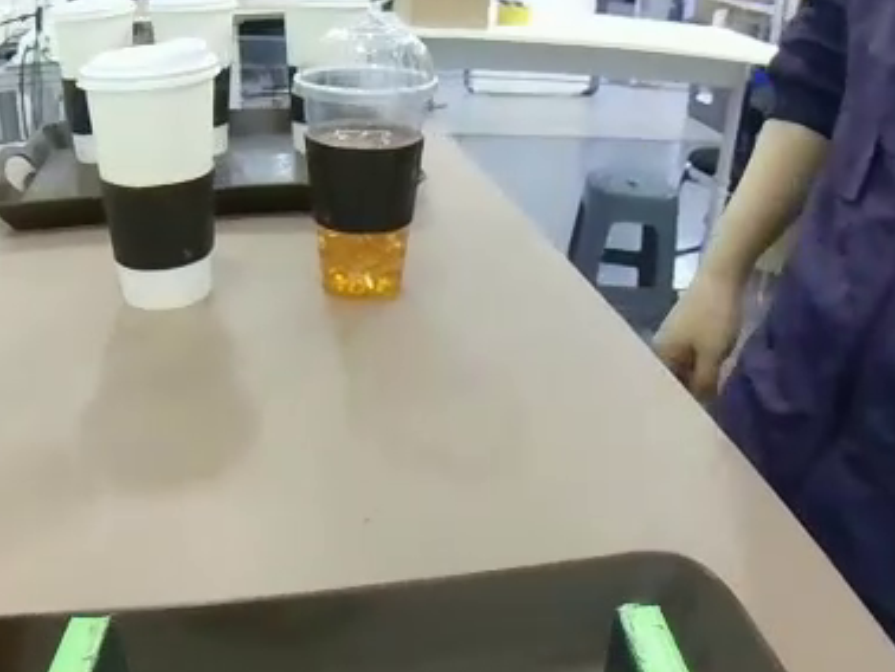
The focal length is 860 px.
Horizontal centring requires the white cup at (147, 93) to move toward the right.
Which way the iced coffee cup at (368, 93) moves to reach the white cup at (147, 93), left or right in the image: left.
